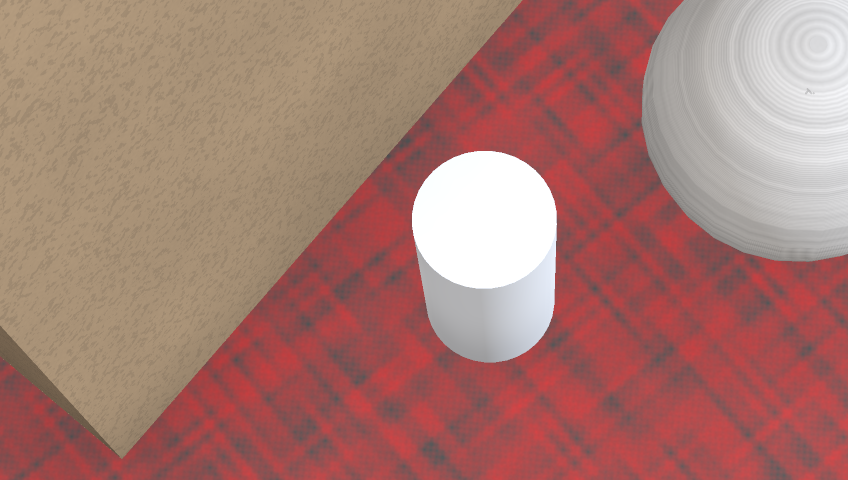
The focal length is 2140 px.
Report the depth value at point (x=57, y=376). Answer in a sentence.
The range from the camera to point (x=57, y=376) is 43.9 cm.
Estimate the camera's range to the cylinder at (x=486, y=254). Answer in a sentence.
The cylinder at (x=486, y=254) sits 45.7 cm from the camera.
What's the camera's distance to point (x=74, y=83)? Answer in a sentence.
The estimated depth of point (x=74, y=83) from the camera is 35.5 cm.
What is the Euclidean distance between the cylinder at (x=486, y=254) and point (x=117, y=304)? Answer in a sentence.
The distance separating the cylinder at (x=486, y=254) and point (x=117, y=304) is roughly 7.9 cm.
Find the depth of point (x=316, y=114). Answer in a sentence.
In this image, the depth of point (x=316, y=114) is roughly 46.8 cm.
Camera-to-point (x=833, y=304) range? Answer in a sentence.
Point (x=833, y=304) lies at roughly 51.6 cm from the camera.
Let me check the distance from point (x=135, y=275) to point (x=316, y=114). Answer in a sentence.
Measured in 3D, the distance from point (x=135, y=275) to point (x=316, y=114) is 5.8 cm.
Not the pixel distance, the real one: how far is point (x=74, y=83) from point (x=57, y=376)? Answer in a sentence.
distance from point (x=74, y=83) to point (x=57, y=376) is roughly 10.1 cm
